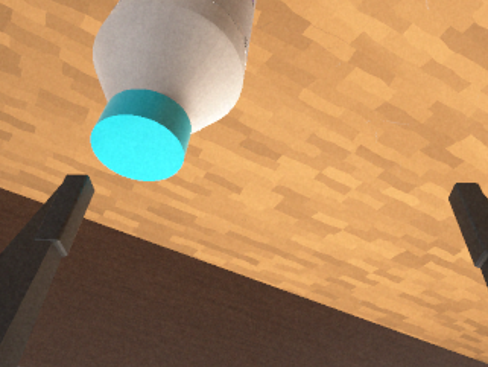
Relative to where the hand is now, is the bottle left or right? Left.
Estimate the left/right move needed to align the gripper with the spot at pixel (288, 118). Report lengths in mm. Right by 13 mm.
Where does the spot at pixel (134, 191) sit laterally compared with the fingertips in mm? Left by 123 mm.
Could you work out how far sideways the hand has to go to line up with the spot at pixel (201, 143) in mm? Left by 55 mm.
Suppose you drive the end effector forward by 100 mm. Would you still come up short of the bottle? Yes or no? No.
